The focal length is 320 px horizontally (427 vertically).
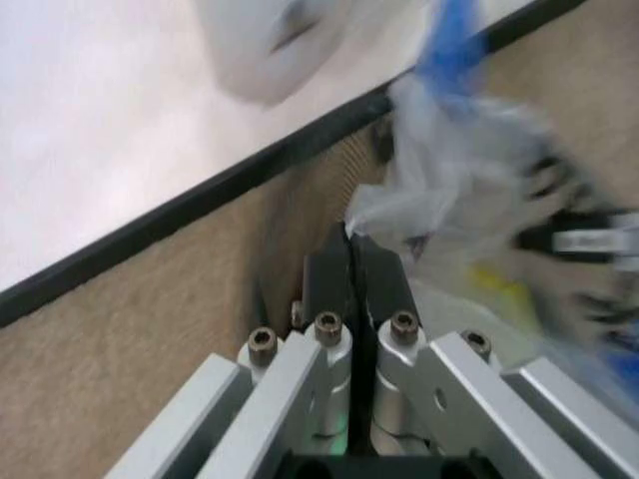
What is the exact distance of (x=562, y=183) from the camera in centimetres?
19.8

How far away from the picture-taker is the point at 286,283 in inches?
17.99

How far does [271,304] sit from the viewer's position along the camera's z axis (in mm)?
448

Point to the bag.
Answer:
(399,200)

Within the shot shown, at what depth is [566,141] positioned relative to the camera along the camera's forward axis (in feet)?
1.687
